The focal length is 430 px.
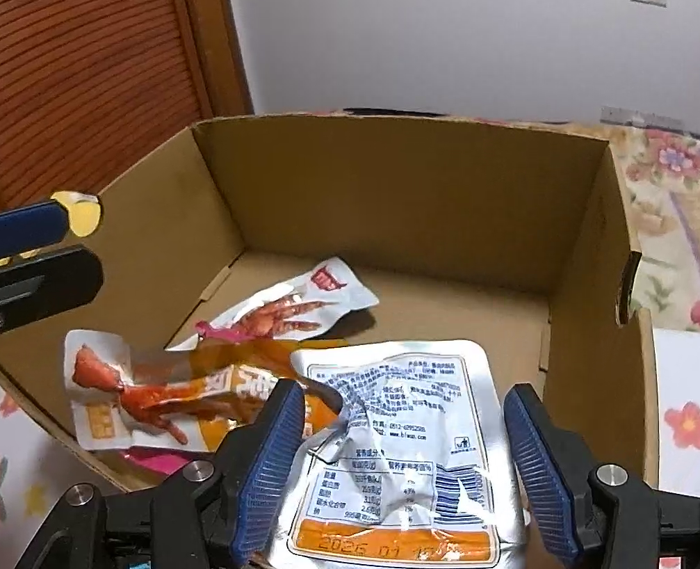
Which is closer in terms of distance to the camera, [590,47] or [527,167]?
[527,167]

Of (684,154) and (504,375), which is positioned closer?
(504,375)

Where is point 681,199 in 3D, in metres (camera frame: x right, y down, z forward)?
(0.757, -0.197, 0.756)

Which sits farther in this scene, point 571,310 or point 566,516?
point 571,310

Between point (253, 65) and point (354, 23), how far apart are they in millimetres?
622

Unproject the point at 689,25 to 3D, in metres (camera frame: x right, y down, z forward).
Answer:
(1.376, -1.103, 1.115)

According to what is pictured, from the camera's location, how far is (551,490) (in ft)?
0.24

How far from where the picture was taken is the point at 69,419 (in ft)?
0.73

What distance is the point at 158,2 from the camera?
2.823ft

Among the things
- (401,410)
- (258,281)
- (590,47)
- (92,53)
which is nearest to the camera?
(401,410)

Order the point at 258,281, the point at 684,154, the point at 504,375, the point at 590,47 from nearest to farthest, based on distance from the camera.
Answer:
1. the point at 504,375
2. the point at 258,281
3. the point at 684,154
4. the point at 590,47

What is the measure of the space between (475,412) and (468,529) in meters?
0.03

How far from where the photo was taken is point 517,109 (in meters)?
1.73

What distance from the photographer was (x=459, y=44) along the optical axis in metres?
1.62

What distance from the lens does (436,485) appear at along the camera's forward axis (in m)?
0.10

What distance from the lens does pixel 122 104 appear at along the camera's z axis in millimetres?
857

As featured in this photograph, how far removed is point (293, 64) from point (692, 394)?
7.170 ft

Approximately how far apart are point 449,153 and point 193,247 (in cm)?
20.7

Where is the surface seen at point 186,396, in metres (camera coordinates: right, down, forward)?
(-0.084, 0.056, 0.202)

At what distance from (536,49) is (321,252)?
172.2 centimetres

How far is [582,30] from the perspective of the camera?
4.487 ft

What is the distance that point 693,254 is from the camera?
2.044 feet

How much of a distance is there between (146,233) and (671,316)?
2.313 feet
